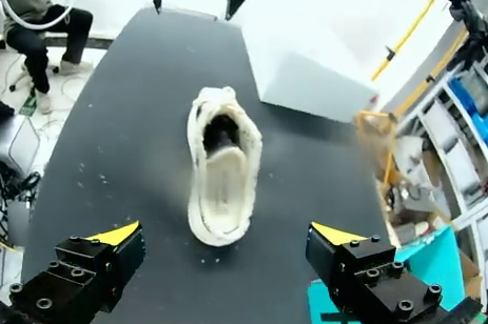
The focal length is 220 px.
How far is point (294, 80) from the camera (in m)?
0.446
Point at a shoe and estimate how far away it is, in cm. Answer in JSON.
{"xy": [223, 164], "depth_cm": 29.8}
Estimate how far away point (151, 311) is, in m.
0.207
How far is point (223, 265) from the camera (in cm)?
27.1
